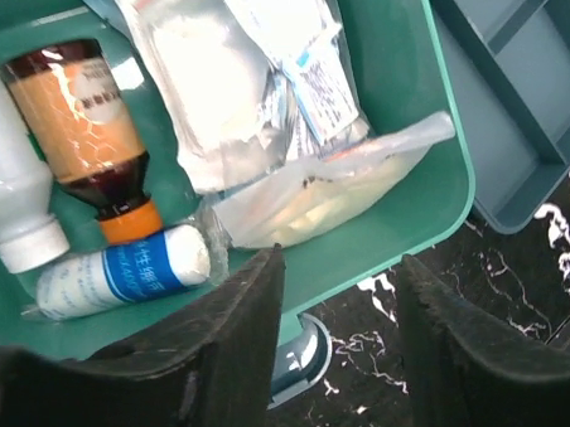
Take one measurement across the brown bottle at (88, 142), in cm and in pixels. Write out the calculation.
Real span ≈ 4.2 cm
Edges: (48, 161), (133, 123)
Span in the image = √((133 − 48)² + (161 − 123)²) = 93 px
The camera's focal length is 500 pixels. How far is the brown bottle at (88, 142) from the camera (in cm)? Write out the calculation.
Depth = focal length × real span / span in the image = 500 × 4.2 / 93 = 22.6 cm
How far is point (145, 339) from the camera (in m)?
0.079
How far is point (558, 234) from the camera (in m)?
0.412
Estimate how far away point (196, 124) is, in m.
0.223
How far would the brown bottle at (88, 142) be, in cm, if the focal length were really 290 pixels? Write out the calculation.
Depth = focal length × real span / span in the image = 290 × 4.2 / 93 = 13.1 cm
